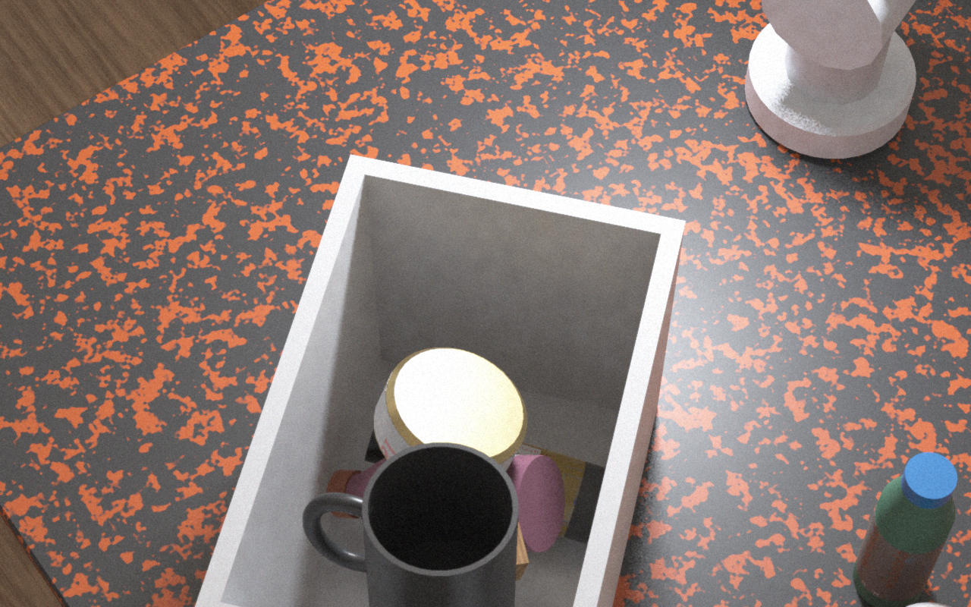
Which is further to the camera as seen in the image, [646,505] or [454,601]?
[646,505]

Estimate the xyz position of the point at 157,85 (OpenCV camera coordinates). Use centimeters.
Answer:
(-24.3, -16.2, 147.2)

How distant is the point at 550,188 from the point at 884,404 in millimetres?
283

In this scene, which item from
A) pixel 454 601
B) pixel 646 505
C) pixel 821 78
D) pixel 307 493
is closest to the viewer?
pixel 454 601

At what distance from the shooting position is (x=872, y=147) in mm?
1430

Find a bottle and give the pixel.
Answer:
(906, 533)

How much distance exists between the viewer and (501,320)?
1.263 metres

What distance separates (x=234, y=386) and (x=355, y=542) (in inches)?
5.70

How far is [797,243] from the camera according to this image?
1398 millimetres

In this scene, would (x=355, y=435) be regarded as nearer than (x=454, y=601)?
No

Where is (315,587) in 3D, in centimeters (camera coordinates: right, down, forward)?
(-10.8, 18.0, 125.8)

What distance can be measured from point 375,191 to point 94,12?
1.599 meters

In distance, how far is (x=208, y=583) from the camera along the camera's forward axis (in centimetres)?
102.4

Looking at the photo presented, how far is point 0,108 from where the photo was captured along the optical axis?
2.585 metres

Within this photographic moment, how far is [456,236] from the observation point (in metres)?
1.193

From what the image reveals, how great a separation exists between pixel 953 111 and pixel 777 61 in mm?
137

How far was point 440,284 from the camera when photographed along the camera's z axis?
1243 millimetres

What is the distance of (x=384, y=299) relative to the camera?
127.6cm
